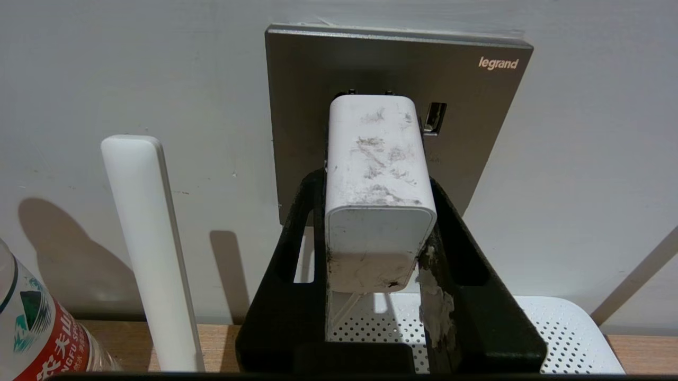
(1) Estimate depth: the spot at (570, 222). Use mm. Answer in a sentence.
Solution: Looking through the camera, the spot at (570, 222) is about 173 mm away.
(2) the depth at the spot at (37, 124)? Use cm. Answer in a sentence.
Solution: The distance between the lens and the spot at (37, 124) is 13.6 cm.
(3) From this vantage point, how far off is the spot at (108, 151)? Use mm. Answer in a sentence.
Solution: From the lens, the spot at (108, 151) is about 83 mm away.
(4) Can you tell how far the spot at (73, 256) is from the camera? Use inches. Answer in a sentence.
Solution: The distance from the camera to the spot at (73, 256) is 7.5 in.
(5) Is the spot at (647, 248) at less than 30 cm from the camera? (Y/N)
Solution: Y
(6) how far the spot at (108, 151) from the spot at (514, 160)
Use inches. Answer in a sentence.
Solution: The actual distance between the spot at (108, 151) and the spot at (514, 160) is close to 5.8 in.
